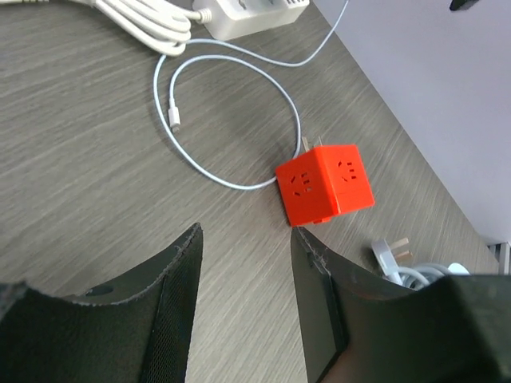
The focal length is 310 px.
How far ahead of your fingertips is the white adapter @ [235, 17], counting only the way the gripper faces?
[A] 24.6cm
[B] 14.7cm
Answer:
A
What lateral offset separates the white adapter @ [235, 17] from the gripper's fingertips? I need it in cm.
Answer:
1.5cm to the left.
